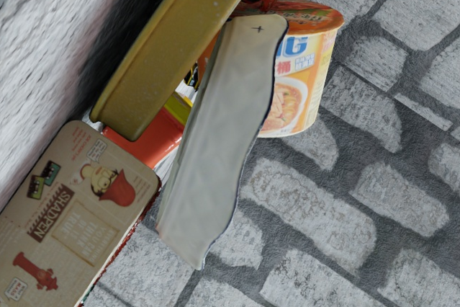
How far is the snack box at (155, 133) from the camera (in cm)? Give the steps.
Endpoints: (111, 140), (190, 100)
True size ≈ 8.8 cm
Size in pixels = √((190 - 111)² + (140 - 100)²) = 89 px
Focal length ≈ 660 px
Distance from the camera = focal length × true size / size in pixels = 660 × 8.8 / 89 = 65.3 cm
